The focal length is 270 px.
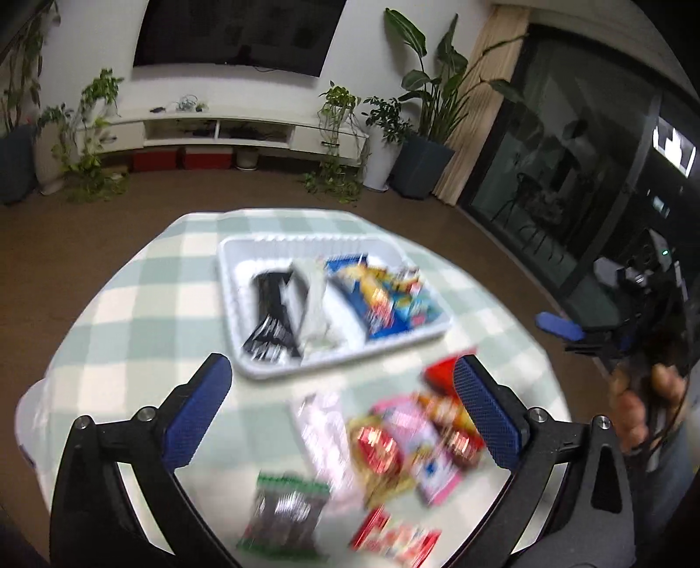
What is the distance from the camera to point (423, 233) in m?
1.755

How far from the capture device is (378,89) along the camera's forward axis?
1.699 metres

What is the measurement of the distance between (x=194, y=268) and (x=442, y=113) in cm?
208.4

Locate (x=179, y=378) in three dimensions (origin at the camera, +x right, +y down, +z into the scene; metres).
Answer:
(-0.152, 0.091, 0.209)

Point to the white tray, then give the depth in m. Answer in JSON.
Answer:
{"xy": [231, 279], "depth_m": 0.301}

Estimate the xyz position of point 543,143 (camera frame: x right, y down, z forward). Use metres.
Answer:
(1.950, -1.332, 1.836)

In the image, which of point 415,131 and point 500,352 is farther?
point 415,131

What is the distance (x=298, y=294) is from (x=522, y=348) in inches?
15.23

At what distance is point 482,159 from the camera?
7.118ft

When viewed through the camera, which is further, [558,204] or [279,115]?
[558,204]

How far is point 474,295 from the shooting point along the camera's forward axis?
0.468 meters

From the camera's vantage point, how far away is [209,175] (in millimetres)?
1497

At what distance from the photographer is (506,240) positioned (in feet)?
7.266

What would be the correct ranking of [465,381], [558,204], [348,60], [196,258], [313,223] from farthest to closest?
[558,204], [348,60], [313,223], [196,258], [465,381]

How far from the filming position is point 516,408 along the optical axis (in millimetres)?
69

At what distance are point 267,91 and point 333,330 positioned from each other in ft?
6.205

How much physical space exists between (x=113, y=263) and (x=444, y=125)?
88.49 inches

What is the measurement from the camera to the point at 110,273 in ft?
2.493
